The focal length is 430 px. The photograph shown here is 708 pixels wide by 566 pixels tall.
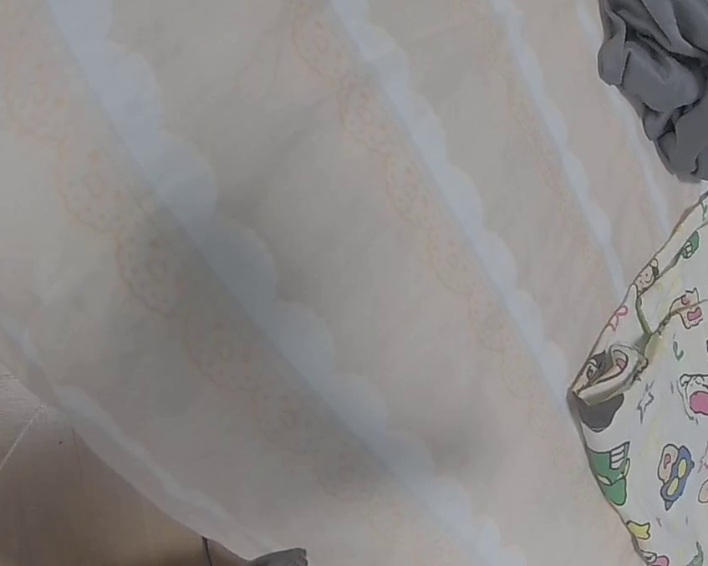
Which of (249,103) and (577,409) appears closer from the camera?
(249,103)

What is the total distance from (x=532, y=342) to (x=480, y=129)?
0.306 ft

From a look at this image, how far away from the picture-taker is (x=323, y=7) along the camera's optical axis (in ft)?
0.457

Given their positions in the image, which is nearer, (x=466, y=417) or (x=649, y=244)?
(x=466, y=417)

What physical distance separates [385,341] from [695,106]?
24.3 cm

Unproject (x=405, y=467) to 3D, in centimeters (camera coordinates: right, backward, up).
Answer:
(1.6, -15.0, -6.7)

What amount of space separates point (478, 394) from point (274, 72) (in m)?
0.133

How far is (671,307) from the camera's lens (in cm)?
23.1

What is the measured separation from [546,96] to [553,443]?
170 mm

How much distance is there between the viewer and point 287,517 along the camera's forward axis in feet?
0.476

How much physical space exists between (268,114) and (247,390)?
8.1 centimetres

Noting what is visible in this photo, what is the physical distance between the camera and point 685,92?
0.202 m

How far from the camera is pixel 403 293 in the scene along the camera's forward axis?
0.150m

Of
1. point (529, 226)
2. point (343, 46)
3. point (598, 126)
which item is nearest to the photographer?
point (343, 46)

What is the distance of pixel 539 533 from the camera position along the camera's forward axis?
0.177 m

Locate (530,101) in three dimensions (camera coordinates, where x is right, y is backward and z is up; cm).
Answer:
(7.5, -18.3, 8.6)

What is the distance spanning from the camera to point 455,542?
0.524ft

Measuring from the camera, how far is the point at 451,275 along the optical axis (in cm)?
15.9

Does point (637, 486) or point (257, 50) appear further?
point (637, 486)

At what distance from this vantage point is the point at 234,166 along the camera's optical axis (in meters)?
0.128

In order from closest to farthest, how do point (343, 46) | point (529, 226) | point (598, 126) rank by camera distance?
point (343, 46)
point (529, 226)
point (598, 126)

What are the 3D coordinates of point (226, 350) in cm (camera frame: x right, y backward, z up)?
(-3.8, -13.0, -1.9)

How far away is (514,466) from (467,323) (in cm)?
7.1
